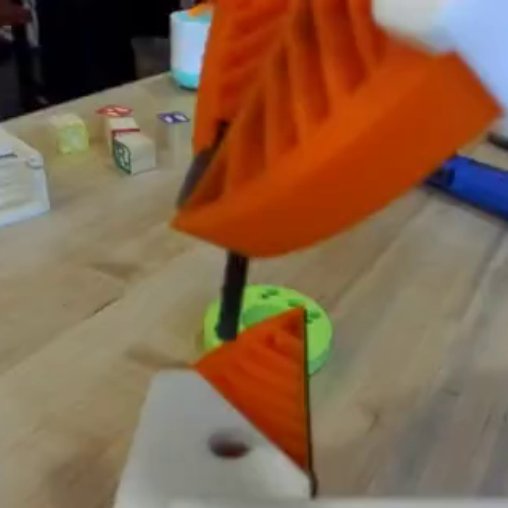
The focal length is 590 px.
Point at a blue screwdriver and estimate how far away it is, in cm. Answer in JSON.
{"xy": [500, 192], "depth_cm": 59.8}
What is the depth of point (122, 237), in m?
0.501
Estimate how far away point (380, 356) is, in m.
0.422
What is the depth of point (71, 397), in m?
0.355
